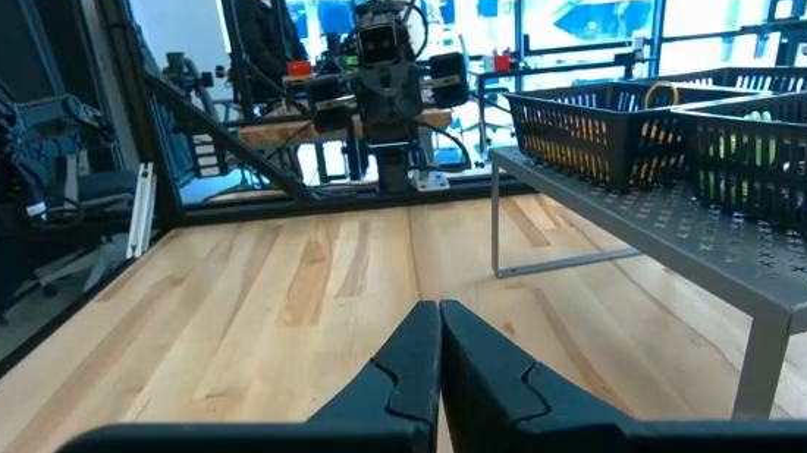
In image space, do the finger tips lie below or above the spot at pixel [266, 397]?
Above.

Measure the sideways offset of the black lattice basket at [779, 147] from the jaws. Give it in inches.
Right by 6.7 inches.

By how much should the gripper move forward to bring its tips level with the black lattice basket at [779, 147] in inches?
5.3 inches.

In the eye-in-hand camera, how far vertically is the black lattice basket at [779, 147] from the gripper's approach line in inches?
Up by 0.8 inches.

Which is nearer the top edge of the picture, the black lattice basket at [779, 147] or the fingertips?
The black lattice basket at [779, 147].

